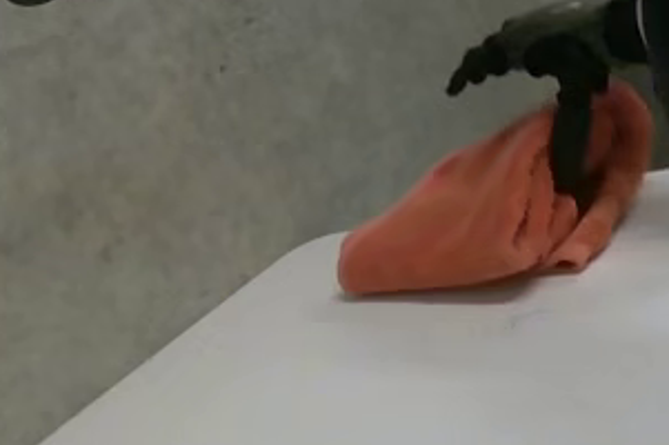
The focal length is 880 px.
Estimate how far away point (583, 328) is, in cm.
51.2
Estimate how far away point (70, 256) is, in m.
0.781
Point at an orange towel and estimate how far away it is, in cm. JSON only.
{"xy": [481, 219], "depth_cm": 58.9}
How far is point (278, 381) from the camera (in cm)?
63.0
